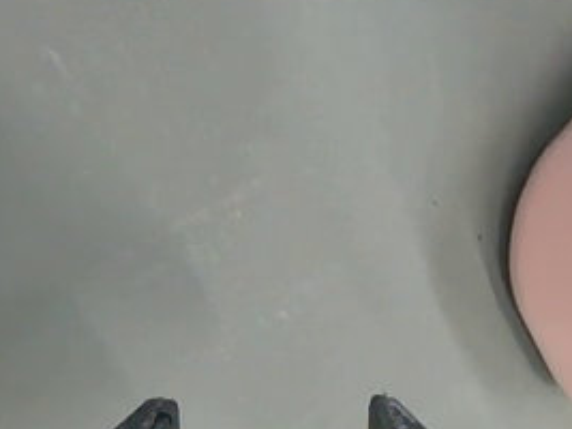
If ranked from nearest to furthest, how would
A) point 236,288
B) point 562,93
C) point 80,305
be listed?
point 80,305 < point 236,288 < point 562,93

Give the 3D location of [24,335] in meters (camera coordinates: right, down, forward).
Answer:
(-0.052, 0.024, 0.163)

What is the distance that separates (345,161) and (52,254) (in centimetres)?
7.4

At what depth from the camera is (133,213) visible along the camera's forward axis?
0.173 metres

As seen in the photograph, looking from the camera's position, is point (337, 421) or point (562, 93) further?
point (562, 93)

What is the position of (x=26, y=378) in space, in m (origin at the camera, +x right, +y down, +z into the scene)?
(-0.052, 0.033, 0.165)

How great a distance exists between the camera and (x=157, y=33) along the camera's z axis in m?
0.171

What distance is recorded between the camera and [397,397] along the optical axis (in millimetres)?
224

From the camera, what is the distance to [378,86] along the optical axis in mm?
204

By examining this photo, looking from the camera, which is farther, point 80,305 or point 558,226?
point 558,226

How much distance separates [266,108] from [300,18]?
0.83 inches

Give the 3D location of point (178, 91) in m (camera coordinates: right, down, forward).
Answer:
(-0.022, -0.025, 0.176)

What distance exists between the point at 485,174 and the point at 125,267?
10.5 centimetres

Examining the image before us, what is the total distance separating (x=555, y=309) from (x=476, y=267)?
24mm

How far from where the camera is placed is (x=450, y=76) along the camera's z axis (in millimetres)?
217

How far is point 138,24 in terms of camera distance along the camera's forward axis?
16.9 cm

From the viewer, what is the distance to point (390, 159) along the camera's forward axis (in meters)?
0.210

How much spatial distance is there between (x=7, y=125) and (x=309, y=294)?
0.081 meters

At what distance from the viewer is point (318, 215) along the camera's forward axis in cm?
20.0

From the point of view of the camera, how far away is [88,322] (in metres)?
0.171

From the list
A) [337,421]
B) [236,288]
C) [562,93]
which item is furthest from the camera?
[562,93]
